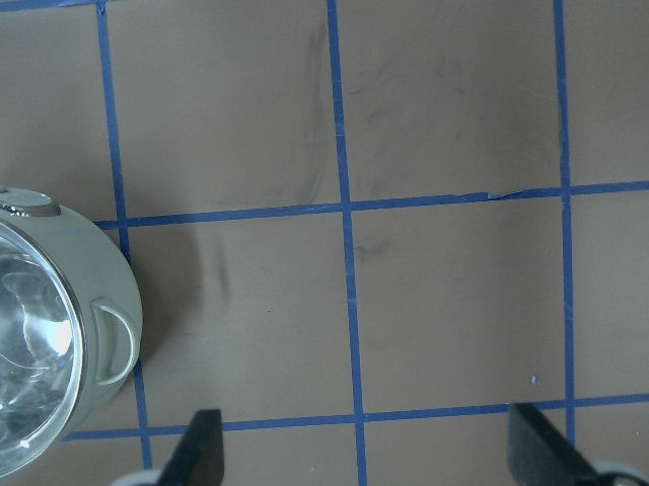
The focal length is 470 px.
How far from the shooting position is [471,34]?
1.598 feet

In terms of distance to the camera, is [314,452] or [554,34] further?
[314,452]

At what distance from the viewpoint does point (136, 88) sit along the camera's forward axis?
49.3 cm

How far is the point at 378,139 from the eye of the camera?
0.497m

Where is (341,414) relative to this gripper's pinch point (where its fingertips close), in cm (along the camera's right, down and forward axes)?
(0.1, 13.7, 36.7)

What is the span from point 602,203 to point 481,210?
0.430 feet

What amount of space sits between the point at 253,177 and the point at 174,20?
0.181 m

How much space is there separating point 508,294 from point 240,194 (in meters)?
0.311

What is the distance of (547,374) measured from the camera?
1.710ft

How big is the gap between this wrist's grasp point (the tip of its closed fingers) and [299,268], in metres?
0.355

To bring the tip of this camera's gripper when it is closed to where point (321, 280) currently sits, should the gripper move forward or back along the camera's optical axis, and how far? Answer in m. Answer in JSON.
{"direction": "forward", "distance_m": 0.352}

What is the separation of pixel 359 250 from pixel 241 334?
16.0 cm

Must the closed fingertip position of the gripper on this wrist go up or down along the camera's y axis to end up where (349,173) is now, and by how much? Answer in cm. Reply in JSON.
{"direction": "up", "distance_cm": 13.1}

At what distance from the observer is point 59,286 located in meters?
0.372

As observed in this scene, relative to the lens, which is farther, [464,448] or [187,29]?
[464,448]

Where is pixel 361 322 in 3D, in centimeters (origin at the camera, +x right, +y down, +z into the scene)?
(3.4, 9.1, 51.6)

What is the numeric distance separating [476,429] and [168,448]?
34.8 centimetres

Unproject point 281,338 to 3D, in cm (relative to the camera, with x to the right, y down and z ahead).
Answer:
(-5.5, 11.0, 51.8)

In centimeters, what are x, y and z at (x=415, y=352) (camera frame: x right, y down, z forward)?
(9.4, 12.5, 51.9)

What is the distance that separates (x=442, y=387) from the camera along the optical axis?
52.3cm

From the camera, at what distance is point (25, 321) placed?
0.456 metres

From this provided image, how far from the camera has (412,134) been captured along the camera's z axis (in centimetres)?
49.7

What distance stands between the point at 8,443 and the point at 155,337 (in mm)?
162

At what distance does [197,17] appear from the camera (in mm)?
486

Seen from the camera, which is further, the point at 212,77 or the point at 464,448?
the point at 464,448
